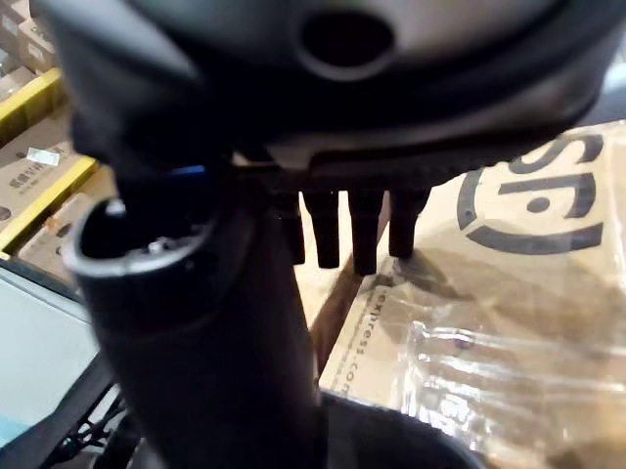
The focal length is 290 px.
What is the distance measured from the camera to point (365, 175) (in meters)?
0.058

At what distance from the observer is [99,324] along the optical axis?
0.047m

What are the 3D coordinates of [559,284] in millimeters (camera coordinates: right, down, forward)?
(85, 16, 104)

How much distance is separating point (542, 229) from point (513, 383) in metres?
0.062

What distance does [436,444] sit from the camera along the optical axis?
71 millimetres

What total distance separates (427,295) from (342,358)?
0.144 feet

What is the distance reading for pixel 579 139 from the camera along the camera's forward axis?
5.21 inches

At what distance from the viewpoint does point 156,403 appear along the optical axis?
0.053 m

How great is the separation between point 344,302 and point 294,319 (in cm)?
7.5

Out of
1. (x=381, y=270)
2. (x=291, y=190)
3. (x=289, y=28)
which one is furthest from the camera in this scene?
(x=381, y=270)

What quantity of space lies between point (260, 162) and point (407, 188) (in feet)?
0.105

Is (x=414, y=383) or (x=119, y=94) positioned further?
(x=414, y=383)

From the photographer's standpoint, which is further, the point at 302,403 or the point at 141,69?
the point at 302,403

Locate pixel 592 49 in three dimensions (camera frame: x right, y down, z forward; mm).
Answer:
(43, -30, 45)

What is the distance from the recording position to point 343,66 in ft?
0.146

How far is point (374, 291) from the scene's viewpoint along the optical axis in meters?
0.136

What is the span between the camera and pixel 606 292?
9.6 centimetres

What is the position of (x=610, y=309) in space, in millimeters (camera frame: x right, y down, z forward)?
(93, 22, 93)

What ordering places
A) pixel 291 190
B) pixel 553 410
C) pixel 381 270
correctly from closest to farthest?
1. pixel 291 190
2. pixel 553 410
3. pixel 381 270

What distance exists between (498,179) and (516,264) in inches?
1.85

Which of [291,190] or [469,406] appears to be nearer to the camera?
[291,190]

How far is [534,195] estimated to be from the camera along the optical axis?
0.418 ft
